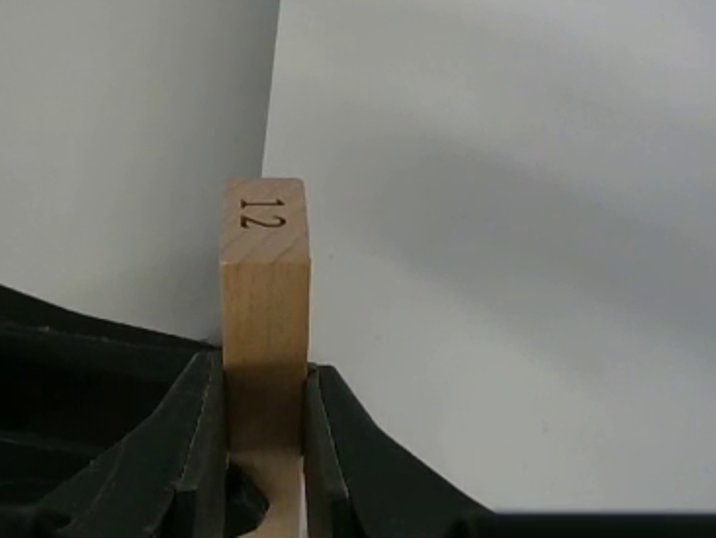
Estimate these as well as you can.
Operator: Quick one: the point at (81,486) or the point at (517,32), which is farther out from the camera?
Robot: I'd go with the point at (517,32).
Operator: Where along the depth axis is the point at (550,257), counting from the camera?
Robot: Roughly 39.6 cm from the viewpoint.
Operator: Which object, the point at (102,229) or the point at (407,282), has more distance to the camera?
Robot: The point at (102,229).
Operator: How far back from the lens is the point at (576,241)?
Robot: I'd say 38.2 cm.
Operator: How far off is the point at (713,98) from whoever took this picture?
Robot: About 32.3 cm from the camera.
